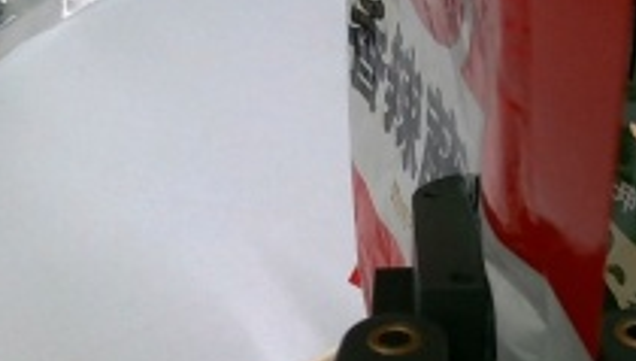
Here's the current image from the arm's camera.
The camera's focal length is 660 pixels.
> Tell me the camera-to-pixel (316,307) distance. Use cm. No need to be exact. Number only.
32
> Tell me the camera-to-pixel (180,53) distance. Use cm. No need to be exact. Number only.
46
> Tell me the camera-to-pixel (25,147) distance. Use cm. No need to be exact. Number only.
40
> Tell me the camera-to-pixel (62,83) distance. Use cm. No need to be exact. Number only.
44
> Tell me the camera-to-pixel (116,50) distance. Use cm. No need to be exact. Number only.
46
